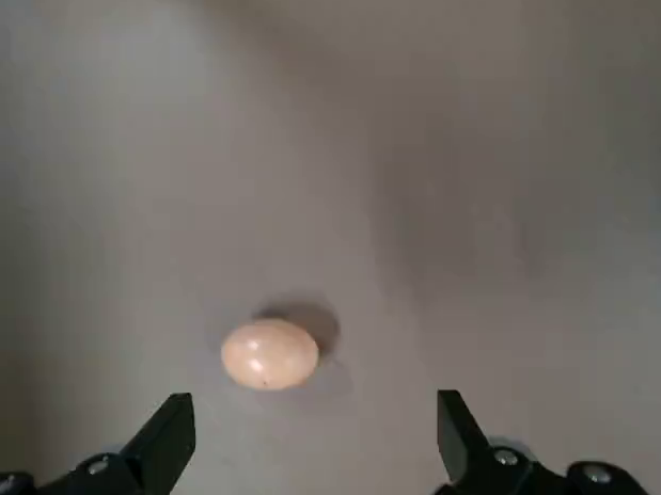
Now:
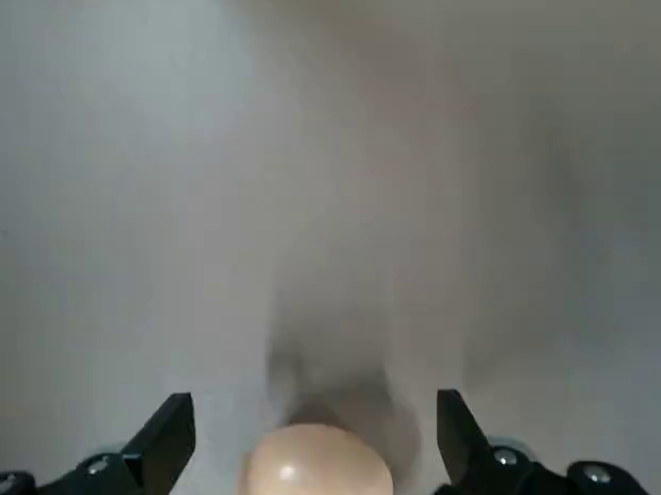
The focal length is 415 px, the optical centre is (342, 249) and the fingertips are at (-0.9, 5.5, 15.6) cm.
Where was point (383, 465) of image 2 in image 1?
[311, 338]
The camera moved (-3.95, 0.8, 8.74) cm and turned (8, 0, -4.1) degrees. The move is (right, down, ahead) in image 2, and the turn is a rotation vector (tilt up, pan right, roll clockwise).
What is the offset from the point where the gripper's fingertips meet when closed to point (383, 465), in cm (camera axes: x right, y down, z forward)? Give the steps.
Same point in image 1: (311, 338)
Lens distortion: small
With the camera's turn undone = (311, 338) rotated by (-8, 0, 4.1) degrees = (301, 398)
Parallax in x = 301 - 383 = -82 px
Pixels from centre = 301 - 342 = -41 px
Depth = (focal length * move right - pixels from centre * move ahead) / parallax = (415 * (-3.95) - (-41) * 8.74) / (-82) = (-1639.25 - (-358.34)) / (-82) = -1280.91 / (-82) = 15.6 cm
Right of the camera = (x - centre x) * depth / focal length = (383 - 342) * 15.6 / 415 = 1.5 cm
Down from the camera = (y - centre y) * depth / focal length = (465 - 249) * 15.6 / 415 = 8.1 cm
Offset = (right, down, depth) - fingertips = (1.5, 8.1, 15.6) - (-0.9, 5.5, 15.6) = (2.4, 2.6, 0.0) cm
Between the fingers? no
